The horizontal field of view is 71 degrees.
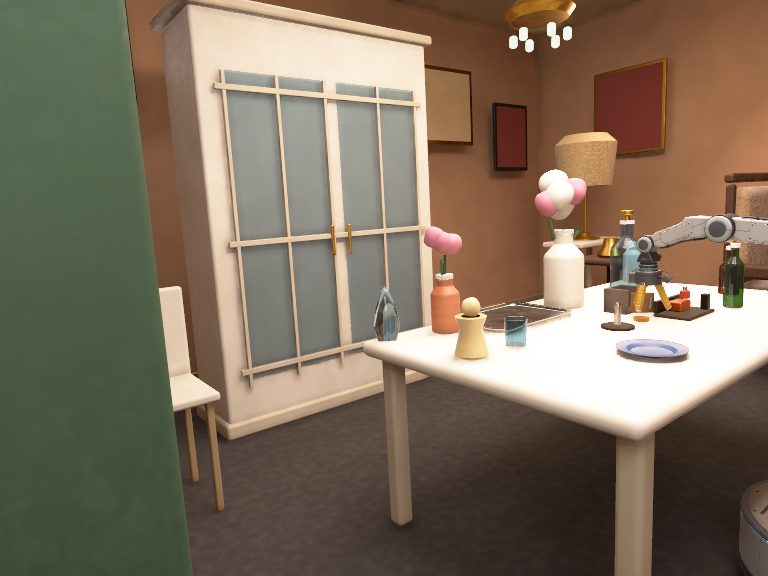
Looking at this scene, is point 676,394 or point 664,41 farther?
point 664,41

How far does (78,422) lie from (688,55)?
18.276 feet

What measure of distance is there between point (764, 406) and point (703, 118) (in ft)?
9.347

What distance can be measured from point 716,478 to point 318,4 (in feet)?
13.555

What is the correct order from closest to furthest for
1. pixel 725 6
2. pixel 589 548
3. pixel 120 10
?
pixel 120 10
pixel 589 548
pixel 725 6

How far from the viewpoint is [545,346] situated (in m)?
1.754

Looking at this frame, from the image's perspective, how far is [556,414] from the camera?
1313mm

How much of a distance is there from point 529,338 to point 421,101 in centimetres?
220.3

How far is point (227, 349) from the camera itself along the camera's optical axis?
286.7cm

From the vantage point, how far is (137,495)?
0.745 metres

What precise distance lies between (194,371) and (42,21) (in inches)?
139.19

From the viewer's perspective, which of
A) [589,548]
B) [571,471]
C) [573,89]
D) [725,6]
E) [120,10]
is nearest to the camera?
[120,10]

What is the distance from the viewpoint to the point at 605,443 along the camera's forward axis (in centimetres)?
265.1

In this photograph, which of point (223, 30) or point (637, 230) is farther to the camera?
point (637, 230)

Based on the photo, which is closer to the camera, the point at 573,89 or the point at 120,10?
the point at 120,10

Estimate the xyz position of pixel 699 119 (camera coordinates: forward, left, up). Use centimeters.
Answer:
(473.9, -280.4, 149.7)

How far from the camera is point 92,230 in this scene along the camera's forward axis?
68.2 cm

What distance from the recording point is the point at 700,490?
2.193m

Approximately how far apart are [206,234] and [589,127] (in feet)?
14.331

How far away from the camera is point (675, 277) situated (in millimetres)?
5086

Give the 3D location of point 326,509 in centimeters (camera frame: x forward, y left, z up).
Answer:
(220.3, 23.7, -91.5)

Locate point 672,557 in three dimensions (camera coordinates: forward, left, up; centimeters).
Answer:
(180.2, -97.5, -91.1)

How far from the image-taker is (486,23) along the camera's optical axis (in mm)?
5407
